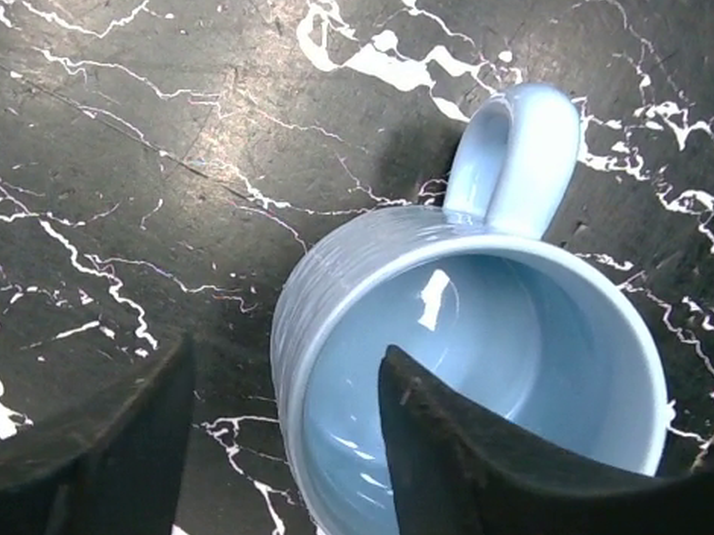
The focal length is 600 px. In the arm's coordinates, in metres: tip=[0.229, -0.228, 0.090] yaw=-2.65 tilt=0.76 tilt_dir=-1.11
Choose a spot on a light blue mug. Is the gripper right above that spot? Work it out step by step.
Light blue mug: pixel (517, 322)
Where the gripper would land: (284, 358)
Gap right in the picture ≈ 0.086 m
Gap up in the picture ≈ -0.004 m
Picture right, in the arm's axes = (cos(yaw), sin(yaw)) = (cos(-2.65), sin(-2.65)) = (-0.882, -0.472)
Picture up, in the arm's axes = (-sin(yaw), cos(yaw)) = (0.472, -0.882)
Move = gap right × picture right + gap up × picture up = 0.086 × (-0.882, -0.472) + (-0.004) × (0.472, -0.882) = (-0.078, -0.037) m
New position = tip + move = (0.229, -0.228) + (-0.078, -0.037) = (0.151, -0.265) m
Length of the move = √((-0.078)² + (-0.037)²) = 0.086 m
Lined up (within 0.02 m)? 0.086 ≥ 0.02, so no
